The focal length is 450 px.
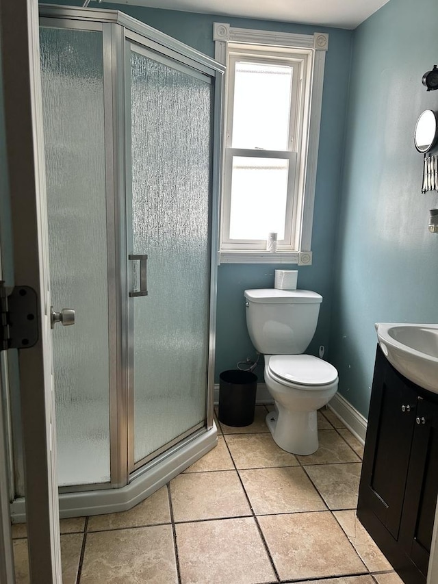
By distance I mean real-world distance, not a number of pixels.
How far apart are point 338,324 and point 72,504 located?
186cm

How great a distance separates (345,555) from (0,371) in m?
1.56

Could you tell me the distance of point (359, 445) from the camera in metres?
2.54

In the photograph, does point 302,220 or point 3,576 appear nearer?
point 3,576

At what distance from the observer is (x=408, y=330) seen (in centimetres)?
173

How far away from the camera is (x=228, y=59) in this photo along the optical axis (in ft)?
8.80

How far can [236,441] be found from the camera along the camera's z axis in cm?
254

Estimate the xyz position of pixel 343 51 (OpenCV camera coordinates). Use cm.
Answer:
(75, -144, 270)

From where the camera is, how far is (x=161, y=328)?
2064 mm

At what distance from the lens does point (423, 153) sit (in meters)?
2.02

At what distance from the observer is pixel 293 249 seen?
9.66ft

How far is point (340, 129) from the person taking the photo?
9.18 ft

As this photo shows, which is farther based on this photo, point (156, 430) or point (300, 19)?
point (300, 19)

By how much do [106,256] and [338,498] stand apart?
1499 mm

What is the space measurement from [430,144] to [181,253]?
1.18 metres

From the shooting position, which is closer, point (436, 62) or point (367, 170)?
point (436, 62)

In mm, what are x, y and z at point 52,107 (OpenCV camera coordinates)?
(-601, -664, 1621)

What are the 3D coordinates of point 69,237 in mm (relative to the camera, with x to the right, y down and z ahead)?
(-572, -209, 1720)

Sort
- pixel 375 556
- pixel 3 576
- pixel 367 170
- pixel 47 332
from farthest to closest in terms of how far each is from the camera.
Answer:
pixel 367 170 → pixel 375 556 → pixel 47 332 → pixel 3 576

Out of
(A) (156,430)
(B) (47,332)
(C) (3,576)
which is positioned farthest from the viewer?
(A) (156,430)

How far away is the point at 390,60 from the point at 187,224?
4.42 feet

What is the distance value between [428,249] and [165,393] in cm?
137

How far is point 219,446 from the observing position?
8.16ft
